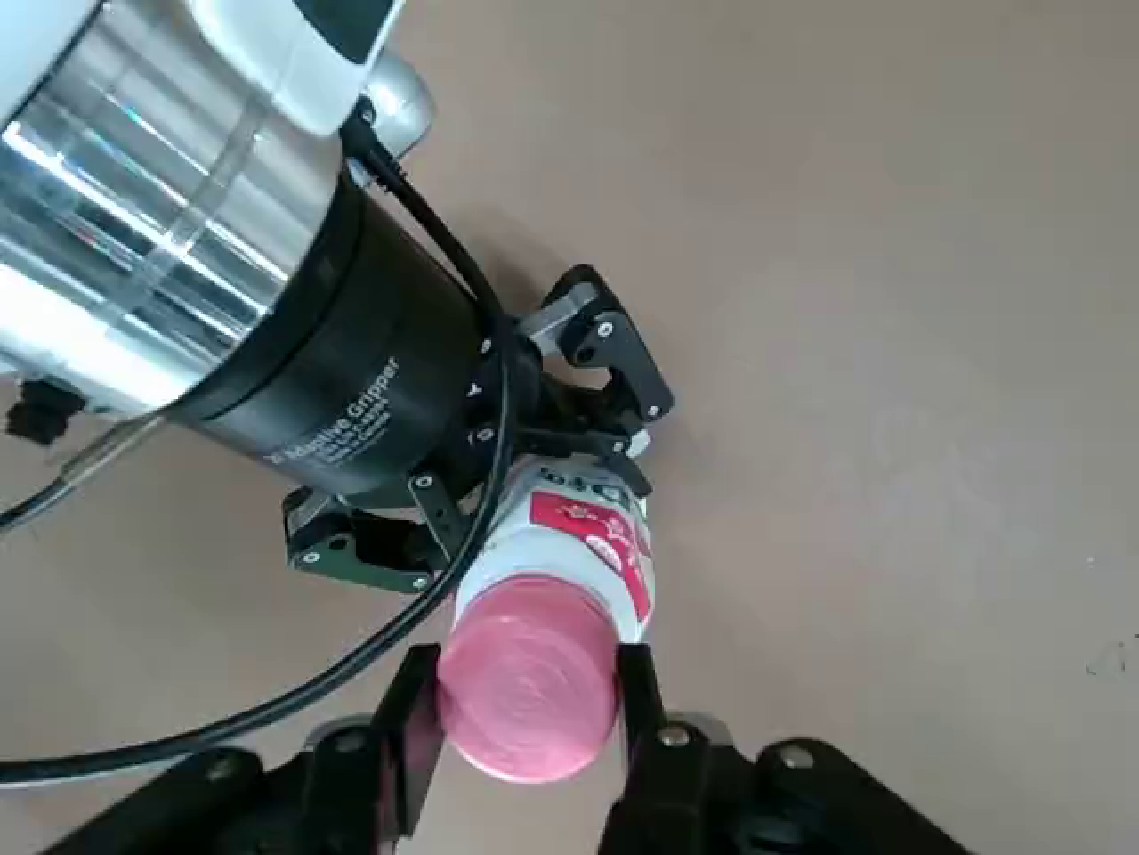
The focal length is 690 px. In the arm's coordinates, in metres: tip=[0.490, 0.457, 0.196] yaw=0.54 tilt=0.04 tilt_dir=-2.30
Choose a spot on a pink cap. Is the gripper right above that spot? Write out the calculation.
Pink cap: at (525, 675)
Going straight down, the gripper lands at: (534, 671)
Error right in the picture ≈ 0.001 m
Error up in the picture ≈ 0.007 m
Picture right, in the arm's axes = (cos(yaw), sin(yaw)) = (cos(0.54), sin(0.54)) = (0.858, 0.514)
Picture up, in the arm's axes = (-sin(yaw), cos(yaw)) = (-0.514, 0.858)
Move = error right · picture right + error up · picture up = 0.001 · (0.858, 0.514) + 0.007 · (-0.514, 0.858) = (-0.003, 0.007) m
New position = tip + move = (0.490, 0.457) + (-0.003, 0.007) = (0.487, 0.464) m
Length of the move = √((-0.003)² + 0.007²) = 0.008 m
Lined up (within 0.02 m)? 0.008 < 0.02, so yes
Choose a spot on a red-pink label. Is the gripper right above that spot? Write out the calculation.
Red-pink label: at (589, 528)
Going straight down, the gripper lands at: (534, 671)
Error right in the picture ≈ 0.013 m
Error up in the picture ≈ 0.023 m
Picture right, in the arm's axes = (cos(yaw), sin(yaw)) = (cos(0.54), sin(0.54)) = (0.858, 0.514)
Picture up, in the arm's axes = (-sin(yaw), cos(yaw)) = (-0.514, 0.858)
Move = error right · picture right + error up · picture up = 0.013 · (0.858, 0.514) + 0.023 · (-0.514, 0.858) = (-0.001, 0.026) m
New position = tip + move = (0.490, 0.457) + (-0.001, 0.026) = (0.489, 0.483) m
Length of the move = √((-0.001)² + 0.026²) = 0.026 m
Lined up (within 0.02 m)? 0.026 ≥ 0.02, so no
